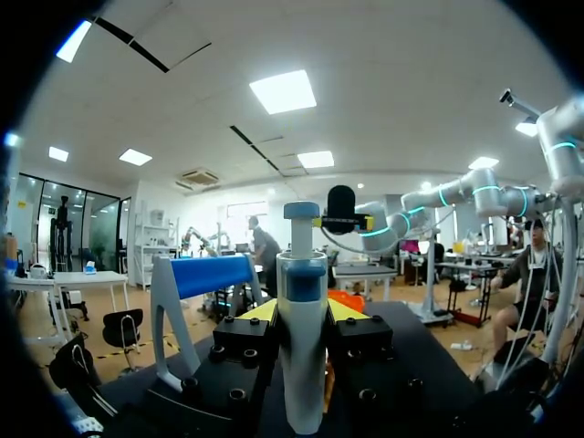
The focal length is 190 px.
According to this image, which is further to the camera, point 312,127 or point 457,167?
point 457,167

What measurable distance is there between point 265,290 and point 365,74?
2400mm

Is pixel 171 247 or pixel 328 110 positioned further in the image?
pixel 171 247

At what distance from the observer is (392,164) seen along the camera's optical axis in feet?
11.567

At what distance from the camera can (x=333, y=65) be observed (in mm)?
1304

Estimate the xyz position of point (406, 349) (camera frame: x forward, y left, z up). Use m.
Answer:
(0.398, -0.289, -0.334)

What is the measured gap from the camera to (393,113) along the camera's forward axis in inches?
76.95

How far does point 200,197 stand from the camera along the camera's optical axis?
5240 millimetres

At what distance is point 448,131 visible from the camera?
2.034 metres

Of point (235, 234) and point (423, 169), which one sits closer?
point (423, 169)

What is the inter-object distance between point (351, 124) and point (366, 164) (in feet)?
4.842

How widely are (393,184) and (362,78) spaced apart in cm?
353.0

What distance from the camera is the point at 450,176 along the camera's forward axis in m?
3.488

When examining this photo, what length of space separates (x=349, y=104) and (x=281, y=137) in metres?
1.150

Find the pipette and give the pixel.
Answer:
(301, 347)

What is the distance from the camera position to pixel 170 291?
22.9cm

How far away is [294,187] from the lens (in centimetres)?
487.7

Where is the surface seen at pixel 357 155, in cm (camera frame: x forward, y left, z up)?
(327.3, -102.2, 133.6)
